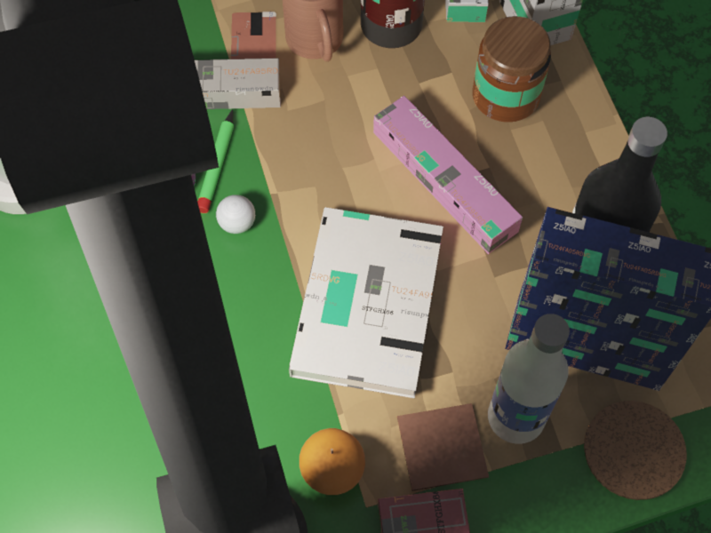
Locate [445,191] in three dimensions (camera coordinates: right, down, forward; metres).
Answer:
(0.099, -0.083, 1.275)

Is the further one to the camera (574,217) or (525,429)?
(525,429)

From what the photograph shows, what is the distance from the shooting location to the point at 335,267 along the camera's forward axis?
1.25 metres

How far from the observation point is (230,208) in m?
1.26

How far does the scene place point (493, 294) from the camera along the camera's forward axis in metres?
1.26

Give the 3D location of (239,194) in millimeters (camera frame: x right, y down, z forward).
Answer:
(-132, -82, 1314)

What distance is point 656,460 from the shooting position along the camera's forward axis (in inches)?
46.28

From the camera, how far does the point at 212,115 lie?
136.0cm

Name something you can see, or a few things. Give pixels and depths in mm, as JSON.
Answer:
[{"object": "mug", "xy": [314, 27], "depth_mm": 1338}, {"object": "book", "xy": [367, 303], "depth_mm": 1229}]

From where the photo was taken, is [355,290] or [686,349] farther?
[355,290]

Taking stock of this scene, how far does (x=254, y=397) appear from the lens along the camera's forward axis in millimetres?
1208

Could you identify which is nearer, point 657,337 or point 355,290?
point 657,337

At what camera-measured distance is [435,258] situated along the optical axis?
49.31 inches

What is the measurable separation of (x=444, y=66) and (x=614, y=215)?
1.293 ft

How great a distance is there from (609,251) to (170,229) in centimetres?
49.4

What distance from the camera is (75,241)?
1287mm

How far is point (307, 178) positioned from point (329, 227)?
84mm

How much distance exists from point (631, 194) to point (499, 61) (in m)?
0.28
